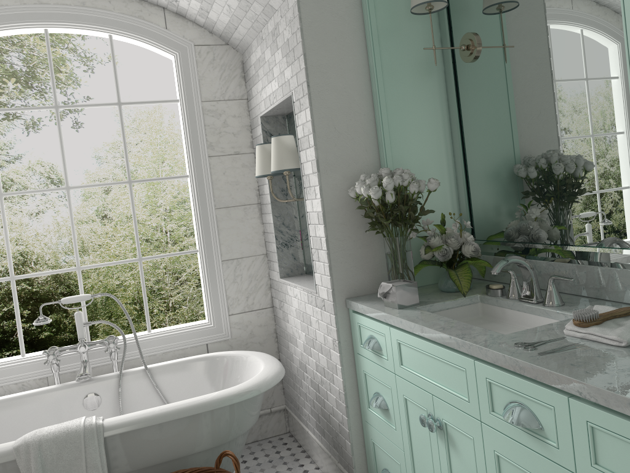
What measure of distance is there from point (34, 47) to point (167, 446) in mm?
7255

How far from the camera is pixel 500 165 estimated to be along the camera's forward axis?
2.66 metres

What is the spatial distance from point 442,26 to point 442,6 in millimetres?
219

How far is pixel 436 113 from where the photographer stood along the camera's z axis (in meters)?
2.95

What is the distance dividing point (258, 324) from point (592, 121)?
2581 millimetres

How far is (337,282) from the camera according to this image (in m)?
2.80

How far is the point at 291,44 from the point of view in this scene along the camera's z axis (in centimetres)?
289

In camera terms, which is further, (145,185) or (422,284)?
(145,185)

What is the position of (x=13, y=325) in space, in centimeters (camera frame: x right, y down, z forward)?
(-435, 161, 786)

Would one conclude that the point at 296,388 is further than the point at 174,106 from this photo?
No

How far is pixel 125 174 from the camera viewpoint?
27.6 feet

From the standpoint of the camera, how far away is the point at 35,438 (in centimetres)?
239

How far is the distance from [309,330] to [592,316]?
1.76 metres

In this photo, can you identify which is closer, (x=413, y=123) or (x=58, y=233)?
(x=413, y=123)

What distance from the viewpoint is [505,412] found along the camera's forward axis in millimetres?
1667

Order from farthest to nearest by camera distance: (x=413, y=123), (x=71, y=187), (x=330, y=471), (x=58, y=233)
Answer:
(x=58, y=233)
(x=71, y=187)
(x=330, y=471)
(x=413, y=123)

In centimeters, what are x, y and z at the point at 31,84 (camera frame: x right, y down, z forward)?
(-415, -188, 798)

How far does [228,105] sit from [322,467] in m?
2.45

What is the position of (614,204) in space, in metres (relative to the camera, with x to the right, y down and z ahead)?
(1.14, -0.03, 2.08)

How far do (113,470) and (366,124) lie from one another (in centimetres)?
211

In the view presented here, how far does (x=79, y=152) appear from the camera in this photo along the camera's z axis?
8.19m

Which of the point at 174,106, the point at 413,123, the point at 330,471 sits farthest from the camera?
the point at 174,106

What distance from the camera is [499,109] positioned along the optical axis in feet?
8.58
